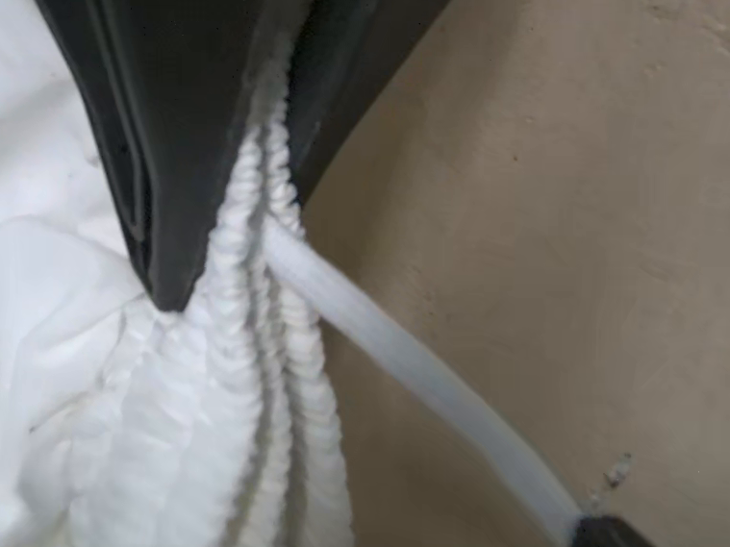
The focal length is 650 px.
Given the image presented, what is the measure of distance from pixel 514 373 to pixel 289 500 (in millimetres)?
71

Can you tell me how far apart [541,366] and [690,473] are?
0.111 feet

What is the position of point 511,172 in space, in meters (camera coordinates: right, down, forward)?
(0.037, -0.026, 0.176)

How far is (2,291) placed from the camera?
139mm

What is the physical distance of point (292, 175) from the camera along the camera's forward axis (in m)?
0.097

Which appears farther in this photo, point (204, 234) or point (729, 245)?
point (729, 245)

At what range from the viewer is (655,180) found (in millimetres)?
157

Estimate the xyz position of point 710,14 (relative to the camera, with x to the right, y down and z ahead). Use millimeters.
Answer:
(80, -58, 158)

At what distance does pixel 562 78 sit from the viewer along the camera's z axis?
174mm

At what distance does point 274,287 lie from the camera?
102 mm

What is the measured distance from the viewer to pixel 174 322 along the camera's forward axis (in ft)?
0.348

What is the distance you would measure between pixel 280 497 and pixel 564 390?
7.8 centimetres

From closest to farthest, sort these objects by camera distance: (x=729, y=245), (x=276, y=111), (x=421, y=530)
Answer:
(x=276, y=111)
(x=729, y=245)
(x=421, y=530)

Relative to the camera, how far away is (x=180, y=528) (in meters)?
0.100

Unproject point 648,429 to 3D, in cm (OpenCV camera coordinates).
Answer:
(5.7, 2.9, 14.9)

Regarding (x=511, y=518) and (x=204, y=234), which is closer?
(x=204, y=234)

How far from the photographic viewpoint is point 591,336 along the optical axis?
0.517 feet

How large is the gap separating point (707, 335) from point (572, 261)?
3.0 centimetres

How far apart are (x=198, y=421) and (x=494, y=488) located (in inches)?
3.40

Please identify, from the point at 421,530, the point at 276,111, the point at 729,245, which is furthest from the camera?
the point at 421,530

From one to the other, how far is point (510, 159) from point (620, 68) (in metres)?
0.033

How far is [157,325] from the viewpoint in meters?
0.110
